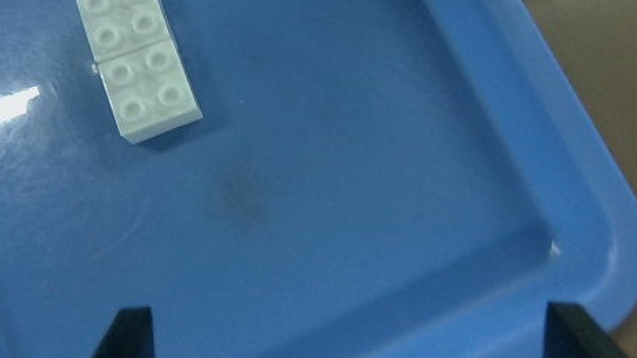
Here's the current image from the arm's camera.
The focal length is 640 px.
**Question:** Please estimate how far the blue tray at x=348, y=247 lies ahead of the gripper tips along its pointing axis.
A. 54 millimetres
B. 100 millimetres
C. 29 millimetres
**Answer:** B

